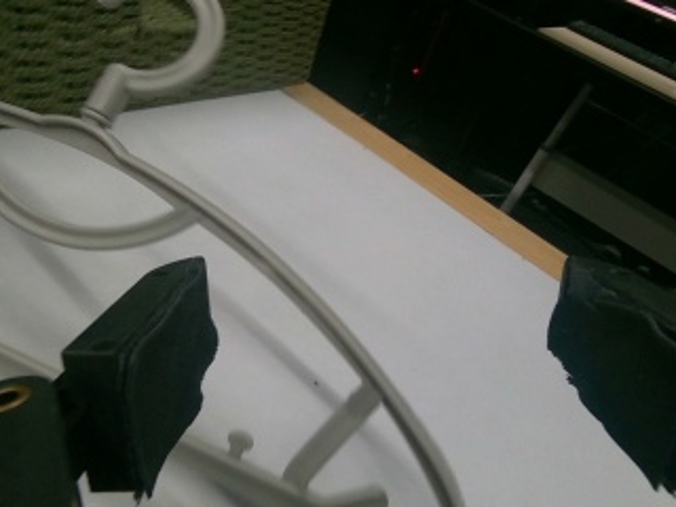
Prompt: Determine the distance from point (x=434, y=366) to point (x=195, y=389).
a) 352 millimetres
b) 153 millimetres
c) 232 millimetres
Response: c)

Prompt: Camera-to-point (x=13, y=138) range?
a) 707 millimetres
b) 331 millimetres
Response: b)

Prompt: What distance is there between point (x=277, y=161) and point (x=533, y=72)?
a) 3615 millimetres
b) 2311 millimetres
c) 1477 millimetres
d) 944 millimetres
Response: c)

